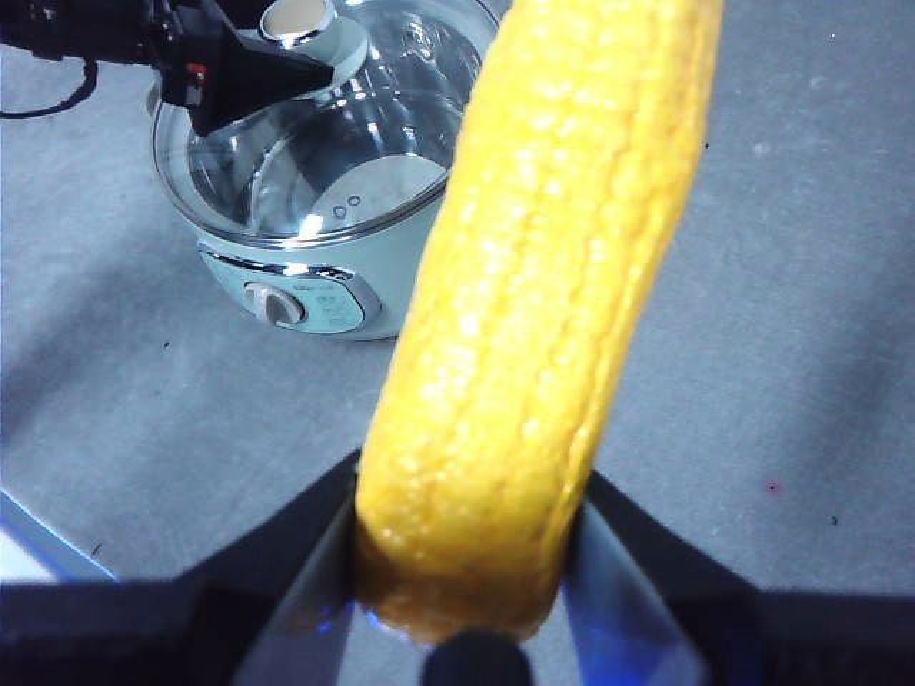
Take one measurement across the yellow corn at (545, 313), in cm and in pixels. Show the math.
Real size: about 3.5 cm
Opposite edges: (418, 275), (631, 340)
Apparent size = sqrt((631 - 418)^2 + (340 - 275)^2) = 223 px
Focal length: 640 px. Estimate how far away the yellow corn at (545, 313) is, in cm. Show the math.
Distance = focal length * real size / apparent size = 640 * 3.5 / 223 = 10.0 cm
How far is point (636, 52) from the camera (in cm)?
9.4
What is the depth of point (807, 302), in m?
0.45
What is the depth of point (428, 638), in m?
0.10
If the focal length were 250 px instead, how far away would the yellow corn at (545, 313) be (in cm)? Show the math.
Distance = focal length * real size / apparent size = 250 * 3.5 / 223 = 3.9 cm
